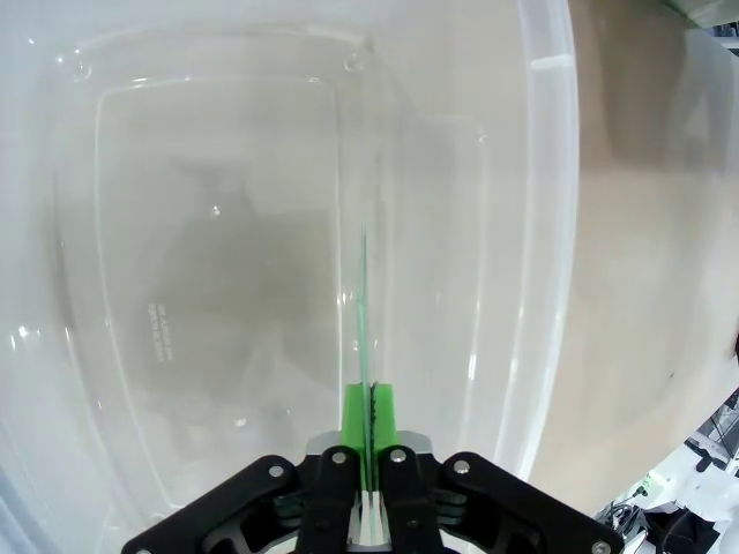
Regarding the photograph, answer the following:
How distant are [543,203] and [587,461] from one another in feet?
1.197

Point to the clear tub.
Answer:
(543, 231)

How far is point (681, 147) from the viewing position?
0.994 feet

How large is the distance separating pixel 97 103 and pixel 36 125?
32mm

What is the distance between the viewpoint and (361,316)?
21.4 cm

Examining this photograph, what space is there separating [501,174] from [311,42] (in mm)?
130

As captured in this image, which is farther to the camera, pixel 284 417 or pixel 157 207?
pixel 284 417

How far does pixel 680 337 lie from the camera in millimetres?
388

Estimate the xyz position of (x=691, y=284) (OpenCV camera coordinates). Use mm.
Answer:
(358, 2, 368)

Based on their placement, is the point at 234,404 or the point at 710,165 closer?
the point at 234,404

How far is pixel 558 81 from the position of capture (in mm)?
113

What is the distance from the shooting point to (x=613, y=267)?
0.297 metres

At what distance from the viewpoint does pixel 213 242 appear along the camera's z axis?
0.598 feet

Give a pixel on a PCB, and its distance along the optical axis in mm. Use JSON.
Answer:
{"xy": [363, 334], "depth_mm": 218}

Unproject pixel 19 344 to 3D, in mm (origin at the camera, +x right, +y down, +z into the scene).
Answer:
(-175, 31, 154)

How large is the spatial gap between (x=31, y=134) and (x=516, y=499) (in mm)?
231

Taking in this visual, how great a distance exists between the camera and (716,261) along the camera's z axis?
1.275 ft

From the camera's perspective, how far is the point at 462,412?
270 mm
